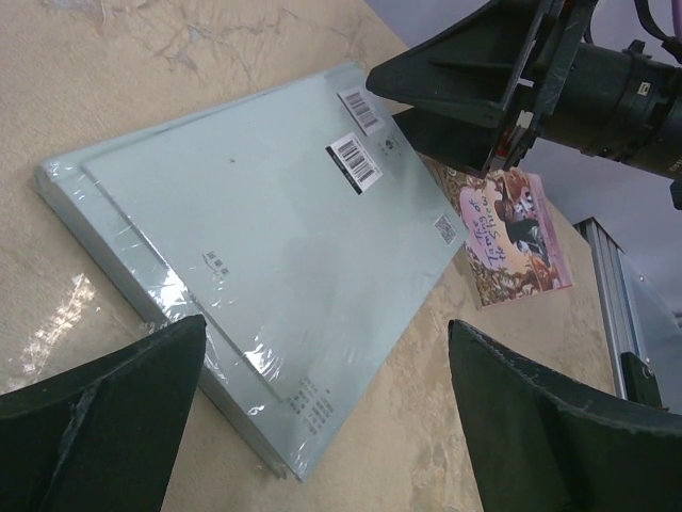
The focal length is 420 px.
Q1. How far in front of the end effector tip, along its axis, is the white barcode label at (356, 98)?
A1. 7.1 in along the approach axis.

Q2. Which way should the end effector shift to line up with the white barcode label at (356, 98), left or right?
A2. Hmm, right.

